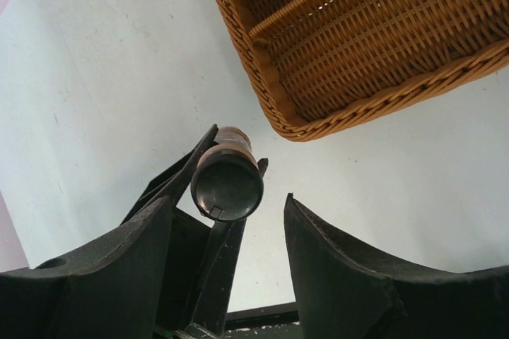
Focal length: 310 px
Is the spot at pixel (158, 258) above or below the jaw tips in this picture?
The spot at pixel (158, 258) appears below the jaw tips in the picture.
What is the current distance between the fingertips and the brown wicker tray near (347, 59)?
Something like 25.0 cm.
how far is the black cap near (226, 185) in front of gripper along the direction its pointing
Close to 1.8 cm.
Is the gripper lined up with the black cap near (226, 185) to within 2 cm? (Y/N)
Y
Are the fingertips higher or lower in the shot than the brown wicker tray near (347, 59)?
The fingertips are lower in the shot.
